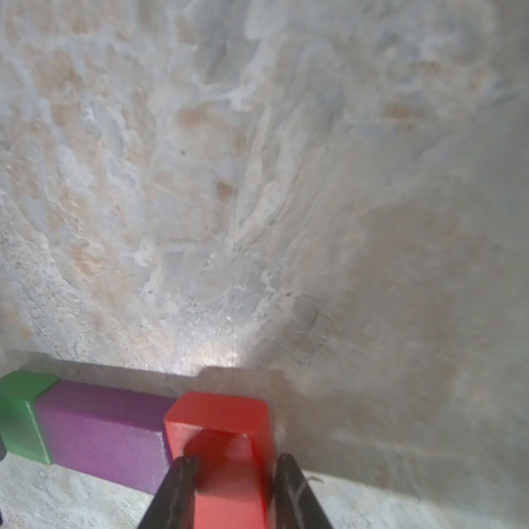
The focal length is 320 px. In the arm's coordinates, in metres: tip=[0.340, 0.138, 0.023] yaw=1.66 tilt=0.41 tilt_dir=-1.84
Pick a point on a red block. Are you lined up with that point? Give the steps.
Red block: at (216, 427)
Spot straight below the gripper: (235, 465)
Error right in the picture ≈ -0.004 m
Error up in the picture ≈ 0.016 m
Picture right, in the arm's axes = (cos(yaw), sin(yaw)) = (cos(1.66), sin(1.66)) = (-0.089, 0.996)
Picture up, in the arm's axes = (-sin(yaw), cos(yaw)) = (-0.996, -0.089)
Move = error right × picture right + error up × picture up = -0.004 × (-0.089, 0.996) + 0.016 × (-0.996, -0.089) = (-0.016, -0.005) m
Goal = tip + move = (0.340, 0.138) + (-0.016, -0.005) = (0.324, 0.133) m
Distance to move = √((-0.016)² + (-0.005)²) = 0.017 m
Lined up (within 0.02 m)? 0.017 < 0.02, so yes
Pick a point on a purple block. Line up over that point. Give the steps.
Purple block: at (103, 425)
Spot straight below the gripper: (235, 465)
Error right in the picture ≈ -0.045 m
Error up in the picture ≈ 0.003 m
Picture right, in the arm's axes = (cos(yaw), sin(yaw)) = (cos(1.66), sin(1.66)) = (-0.089, 0.996)
Picture up, in the arm's axes = (-sin(yaw), cos(yaw)) = (-0.996, -0.089)
Move = error right × picture right + error up × picture up = -0.045 × (-0.089, 0.996) + 0.003 × (-0.996, -0.089) = (0.001, -0.045) m
Goal = tip + move = (0.340, 0.138) + (0.001, -0.045) = (0.341, 0.093) m
Distance to move = √(0.001² + (-0.045)²) = 0.045 m
Lined up to begin with (within 0.02 m)? 0.045 ≥ 0.02, so no
